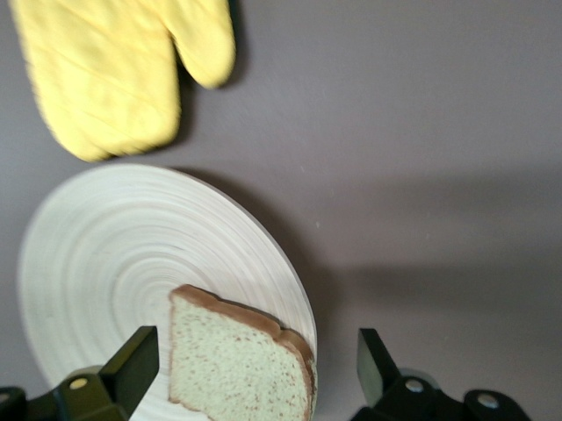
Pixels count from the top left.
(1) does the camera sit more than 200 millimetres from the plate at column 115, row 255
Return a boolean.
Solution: true
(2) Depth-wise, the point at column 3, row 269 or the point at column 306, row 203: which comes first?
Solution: the point at column 306, row 203
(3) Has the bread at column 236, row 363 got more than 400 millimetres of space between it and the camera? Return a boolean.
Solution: false
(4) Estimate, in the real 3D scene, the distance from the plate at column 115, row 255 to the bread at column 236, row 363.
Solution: 147 millimetres
